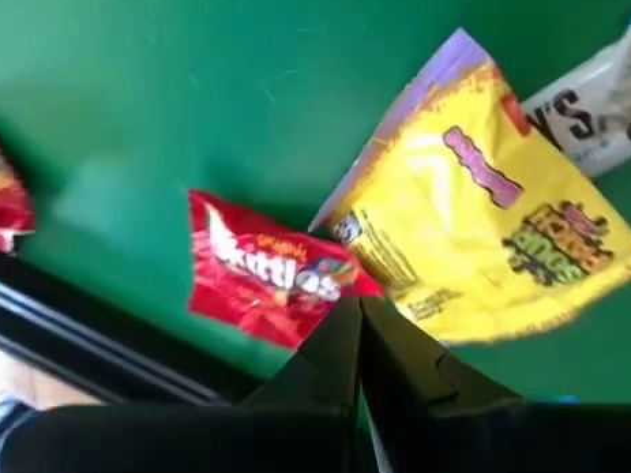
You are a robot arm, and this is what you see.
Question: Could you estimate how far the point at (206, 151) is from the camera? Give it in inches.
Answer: 6.5 inches

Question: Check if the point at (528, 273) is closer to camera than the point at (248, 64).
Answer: yes

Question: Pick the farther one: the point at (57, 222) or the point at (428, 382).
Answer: the point at (57, 222)

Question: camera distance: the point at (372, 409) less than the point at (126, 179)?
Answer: yes

